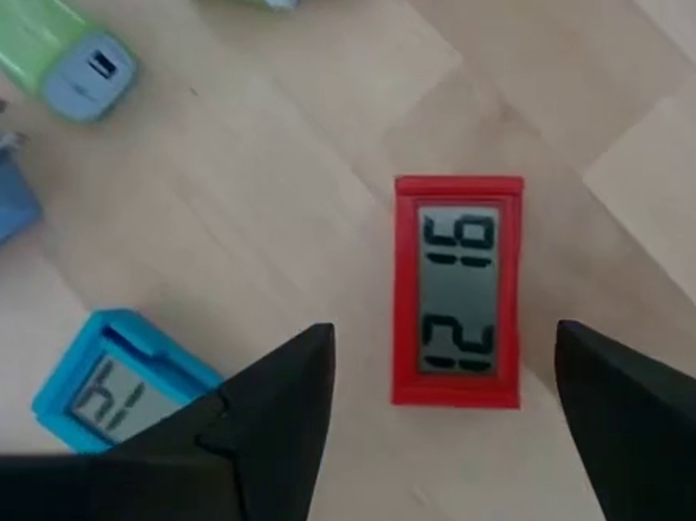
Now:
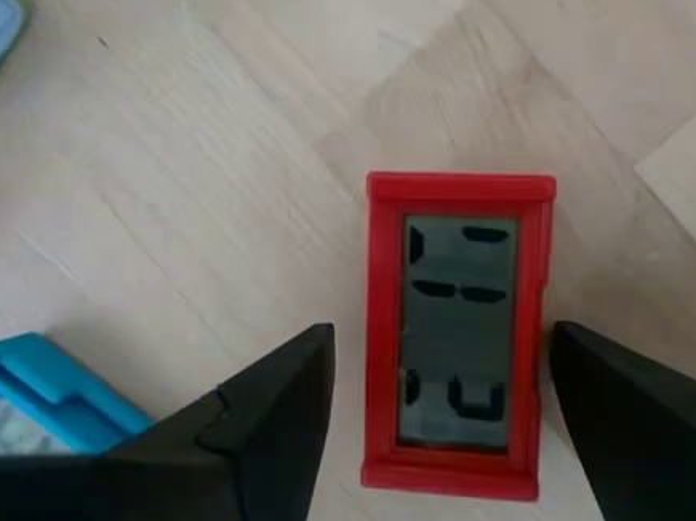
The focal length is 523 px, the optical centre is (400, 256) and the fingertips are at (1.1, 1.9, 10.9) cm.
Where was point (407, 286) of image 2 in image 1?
[422, 257]
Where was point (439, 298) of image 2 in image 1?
[445, 265]
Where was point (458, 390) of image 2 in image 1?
[459, 332]
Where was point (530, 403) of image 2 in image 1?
[511, 339]
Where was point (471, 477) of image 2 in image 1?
[470, 393]
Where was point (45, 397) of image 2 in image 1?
[143, 351]
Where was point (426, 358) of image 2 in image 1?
[436, 309]
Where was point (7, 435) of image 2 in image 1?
[108, 383]
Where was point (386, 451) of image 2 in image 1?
[408, 377]
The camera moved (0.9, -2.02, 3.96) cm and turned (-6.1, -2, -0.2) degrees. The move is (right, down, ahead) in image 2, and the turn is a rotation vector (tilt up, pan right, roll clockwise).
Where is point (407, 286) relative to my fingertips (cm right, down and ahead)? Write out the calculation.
Match in image 1: (422, 257)
Lens distortion: small
Without the rotation = (422, 257) rotated by (6.1, 2, 0.2) degrees = (441, 201)
Disparity in y = 201 - 286 = -85 px
Pixels from centre = 201 - 256 = -55 px
Depth = (focal length * move down - pixels from centre * move ahead) / disparity = (523 * (-2.02) - (-55) * 3.96) / (-85) = (-1056.46 - (-217.8)) / (-85) = -838.66 / (-85) = 9.9 cm
Right of the camera = (x - centre x) * depth / focal length = (407 - 400) * 9.9 / 523 = 0.1 cm
Down from the camera = (y - centre y) * depth / focal length = (286 - 256) * 9.9 / 523 = 0.6 cm
From the fingertips = (right, down, depth) - fingertips = (0.1, 0.6, 9.9) - (1.1, 1.9, 10.9) = (-1.0, -1.3, -1.0) cm
Between the fingers? maybe
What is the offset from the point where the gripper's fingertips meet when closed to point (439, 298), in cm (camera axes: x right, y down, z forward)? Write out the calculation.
Match in image 1: (445, 265)
Lens distortion: small
Without the rotation = (445, 265) rotated by (6.1, 2, 0.2) degrees = (464, 209)
Disparity in y = 209 - 298 = -89 px
Pixels from centre = 209 - 256 = -47 px
Depth = (focal length * move down - pixels from centre * move ahead) / disparity = (523 * (-2.02) - (-47) * 3.96) / (-89) = (-1056.46 - (-186.12)) / (-89) = -870.34 / (-89) = 9.8 cm
Right of the camera = (x - centre x) * depth / focal length = (439 - 400) * 9.8 / 523 = 0.7 cm
Down from the camera = (y - centre y) * depth / focal length = (298 - 256) * 9.8 / 523 = 0.8 cm
From the fingertips = (right, down, depth) - fingertips = (0.7, 0.8, 9.8) - (1.1, 1.9, 10.9) = (-0.4, -1.1, -1.1) cm
Between the fingers? maybe
